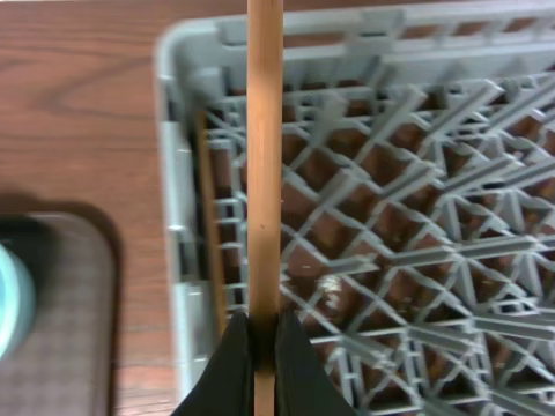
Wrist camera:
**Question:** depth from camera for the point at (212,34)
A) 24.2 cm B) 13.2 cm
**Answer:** A

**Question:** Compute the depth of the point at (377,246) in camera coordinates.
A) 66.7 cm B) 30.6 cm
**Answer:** B

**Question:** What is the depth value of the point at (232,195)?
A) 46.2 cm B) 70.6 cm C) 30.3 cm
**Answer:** C

